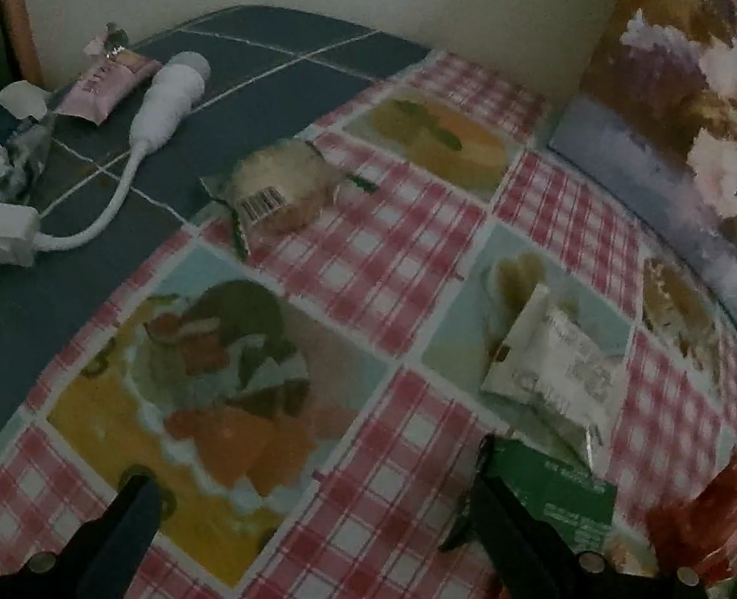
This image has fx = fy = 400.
Can you tell if the point at (90,397) is more than 0.2 m away from the camera? True or false?
Answer: false
Can you tell if the point at (506,115) is more than 0.7 m away from the camera? True or false?
Answer: false
Can you tell if the point at (440,54) is more than 0.3 m away from the camera? True or false?
Answer: true
Can you tell if the point at (154,156) is more than 0.39 m away from the camera? True or false?
Answer: false
Can you tell if the point at (199,58) is more than 0.2 m away from the camera? True or false?
Answer: true
Can you tell if the point at (628,492) is more than 0.1 m away from the camera? True or false?
Answer: true
How far is the point at (440,54) to the point at (90,397)? A rough figure will do.
Answer: about 0.47 m
